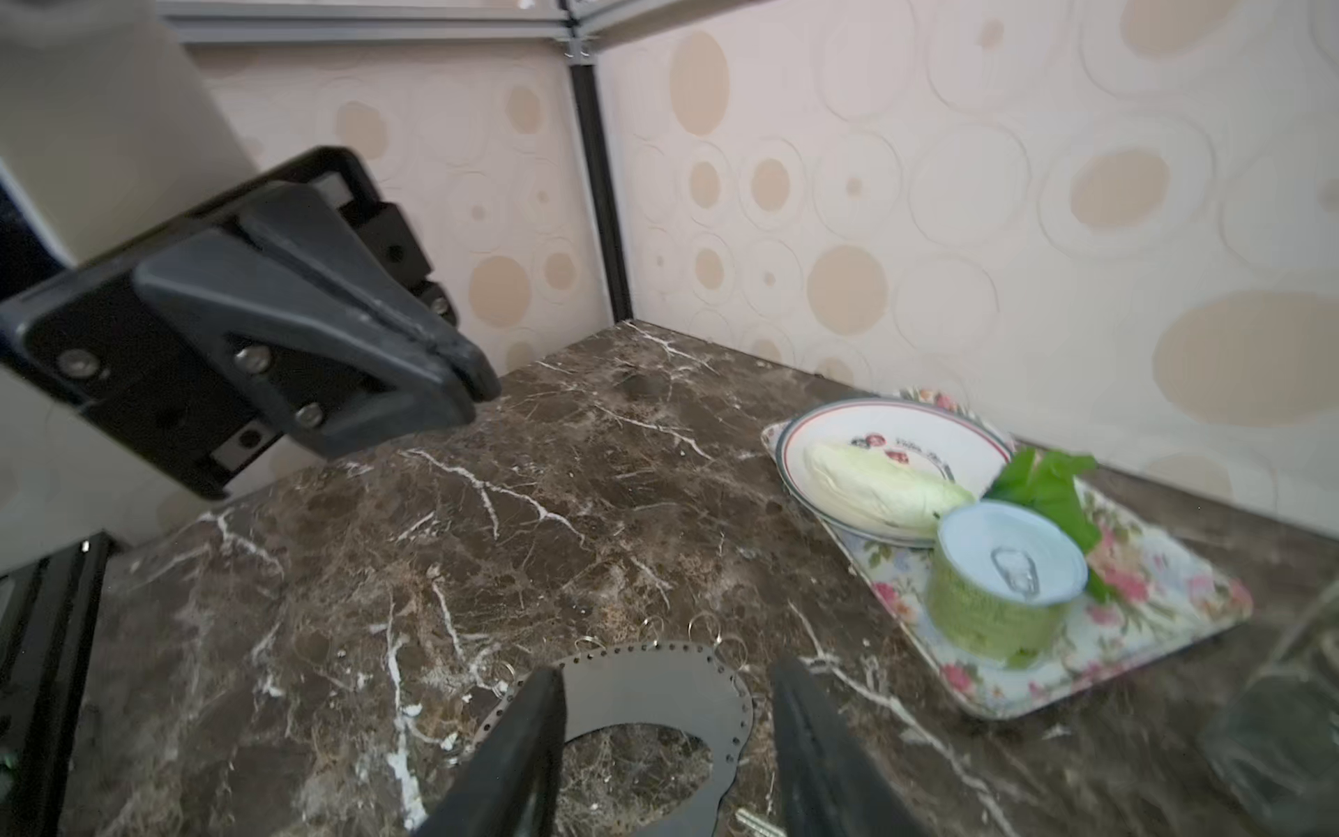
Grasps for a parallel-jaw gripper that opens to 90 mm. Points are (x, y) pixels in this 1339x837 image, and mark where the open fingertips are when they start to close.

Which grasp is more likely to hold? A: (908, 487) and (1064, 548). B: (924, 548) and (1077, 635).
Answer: B

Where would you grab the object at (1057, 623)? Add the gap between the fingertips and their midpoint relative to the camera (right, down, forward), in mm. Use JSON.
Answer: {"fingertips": [[928, 536], [1089, 612]], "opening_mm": 90, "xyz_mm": [216, 95, 303]}

